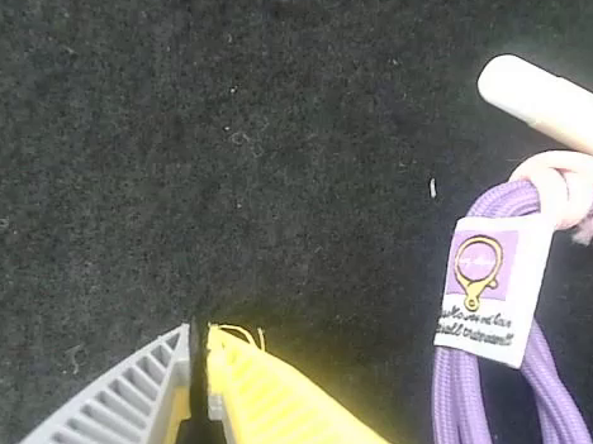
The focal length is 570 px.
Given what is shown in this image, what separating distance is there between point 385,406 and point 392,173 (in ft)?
0.193

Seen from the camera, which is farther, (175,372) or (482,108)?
(482,108)

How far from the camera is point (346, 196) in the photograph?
14.9 centimetres

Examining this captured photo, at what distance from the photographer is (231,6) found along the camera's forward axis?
151 mm

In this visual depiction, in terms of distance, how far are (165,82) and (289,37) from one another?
3.4cm

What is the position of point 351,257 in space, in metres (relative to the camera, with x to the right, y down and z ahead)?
(0.014, 0.009, 0.147)

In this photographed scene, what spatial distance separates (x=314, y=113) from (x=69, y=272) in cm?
7.4

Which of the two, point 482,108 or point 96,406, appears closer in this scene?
point 96,406

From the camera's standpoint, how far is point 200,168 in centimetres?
14.6

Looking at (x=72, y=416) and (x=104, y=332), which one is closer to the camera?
(x=72, y=416)

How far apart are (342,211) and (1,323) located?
0.295 feet

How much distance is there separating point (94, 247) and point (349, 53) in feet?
0.269

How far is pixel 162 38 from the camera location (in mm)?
149

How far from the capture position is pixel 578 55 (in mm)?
155

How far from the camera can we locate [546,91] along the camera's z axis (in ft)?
0.494

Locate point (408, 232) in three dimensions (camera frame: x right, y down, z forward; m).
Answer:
(0.028, 0.003, 0.149)

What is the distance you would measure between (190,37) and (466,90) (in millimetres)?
72

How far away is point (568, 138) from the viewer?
0.153 meters

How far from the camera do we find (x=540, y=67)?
0.508 ft

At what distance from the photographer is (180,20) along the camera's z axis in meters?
0.150

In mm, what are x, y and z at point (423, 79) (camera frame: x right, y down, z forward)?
(33, -37, 153)
